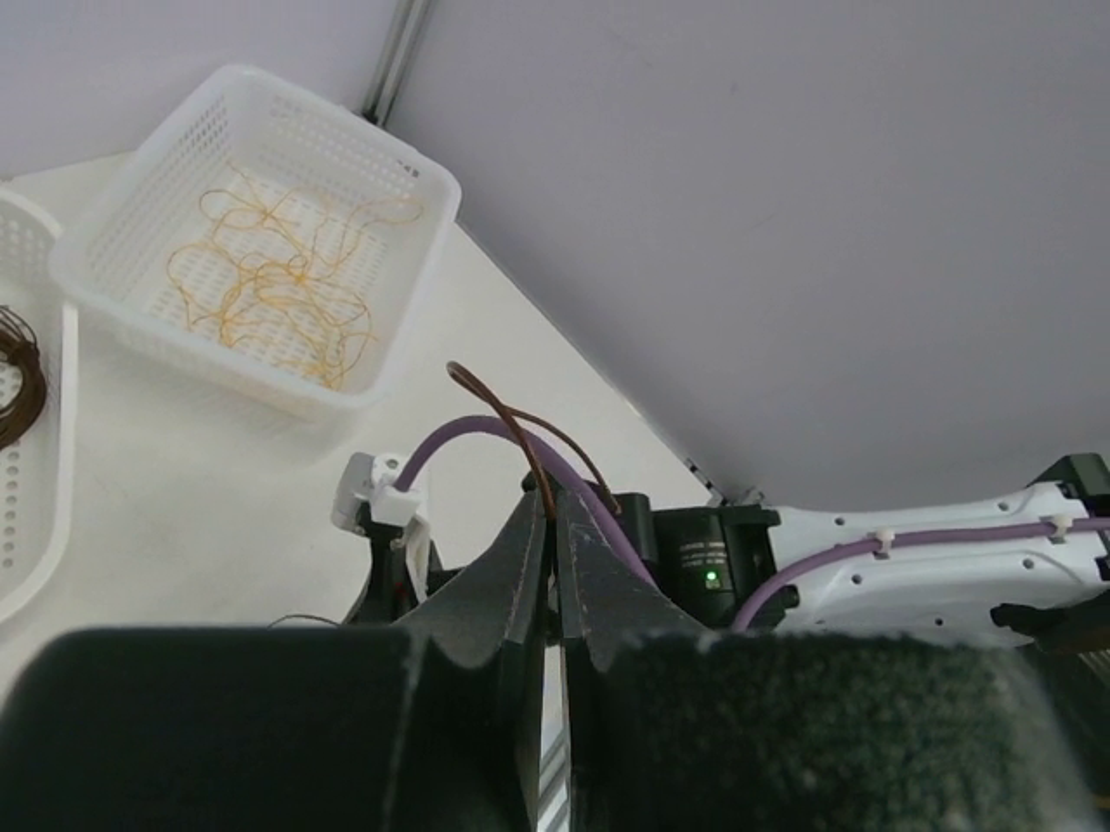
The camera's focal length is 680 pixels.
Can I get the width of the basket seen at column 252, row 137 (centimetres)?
27.1 cm
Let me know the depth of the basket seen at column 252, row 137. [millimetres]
731 mm
